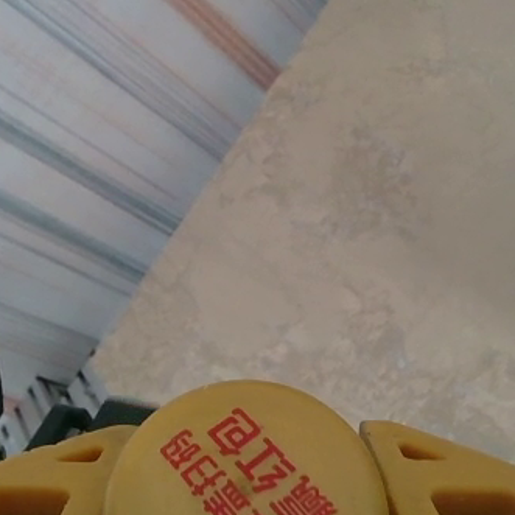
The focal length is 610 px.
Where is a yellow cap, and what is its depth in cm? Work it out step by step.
Pixel: (245, 498)
Edge pixels: (106, 493), (385, 493)
Size in the image = 385 - 106 = 279 px
True size: about 3.1 cm
Distance = focal length * true size / size in the image = 610 * 3.1 / 279 = 6.8 cm
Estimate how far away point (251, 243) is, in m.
0.613
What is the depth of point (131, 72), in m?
0.678
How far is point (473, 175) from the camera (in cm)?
48.0
